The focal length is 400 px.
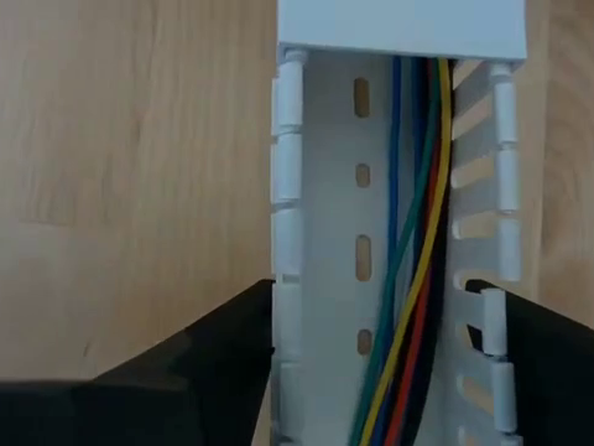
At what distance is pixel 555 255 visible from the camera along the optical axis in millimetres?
126

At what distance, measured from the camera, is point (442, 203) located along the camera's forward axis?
0.110 m

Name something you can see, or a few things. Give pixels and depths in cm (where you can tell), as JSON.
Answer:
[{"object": "white channel", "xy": [311, 248], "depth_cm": 11.8}, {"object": "cables", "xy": [416, 248]}]

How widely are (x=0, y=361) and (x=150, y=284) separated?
4.4 cm

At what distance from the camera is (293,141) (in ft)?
0.287

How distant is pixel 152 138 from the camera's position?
0.411 feet

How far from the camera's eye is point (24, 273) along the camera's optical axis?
0.120 meters

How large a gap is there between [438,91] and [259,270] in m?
0.074

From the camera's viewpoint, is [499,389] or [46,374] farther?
[46,374]

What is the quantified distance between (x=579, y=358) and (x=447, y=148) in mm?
64

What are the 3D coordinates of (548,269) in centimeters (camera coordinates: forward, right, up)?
(12.5, 8.4, -1.6)

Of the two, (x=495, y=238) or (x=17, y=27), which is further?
(x=17, y=27)

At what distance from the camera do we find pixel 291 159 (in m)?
0.087

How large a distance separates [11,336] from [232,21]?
0.368 ft

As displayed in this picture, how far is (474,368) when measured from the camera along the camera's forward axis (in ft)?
0.299

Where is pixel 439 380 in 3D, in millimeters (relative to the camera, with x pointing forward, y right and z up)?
(110, 41, -45)

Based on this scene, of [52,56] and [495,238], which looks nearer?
[495,238]

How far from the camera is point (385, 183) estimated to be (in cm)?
12.0
